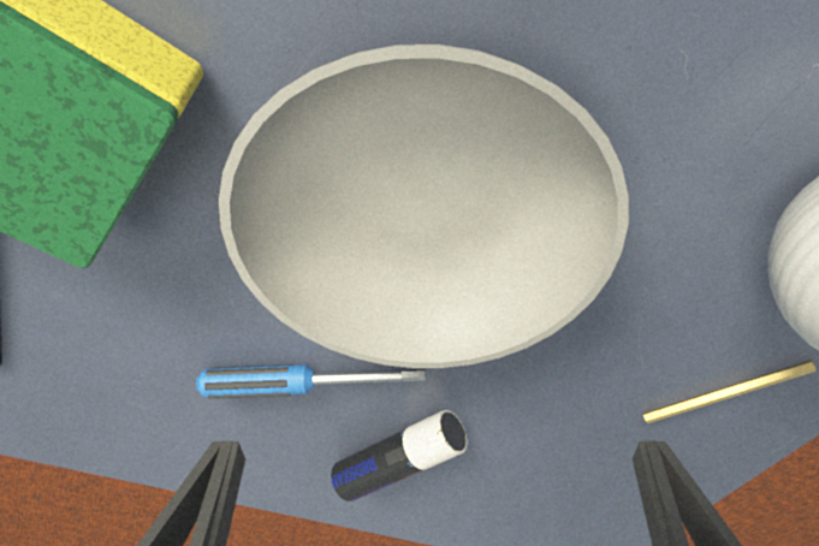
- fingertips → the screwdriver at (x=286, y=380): 17.2 centimeters
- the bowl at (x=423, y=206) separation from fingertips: 11.9 centimeters
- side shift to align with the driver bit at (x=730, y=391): 13.0 centimeters to the right
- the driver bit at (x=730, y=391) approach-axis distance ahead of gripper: 10.9 centimeters
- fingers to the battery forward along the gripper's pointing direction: 9.5 centimeters
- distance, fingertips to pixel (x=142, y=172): 11.9 centimeters
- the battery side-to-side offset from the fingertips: 1.7 centimeters to the left
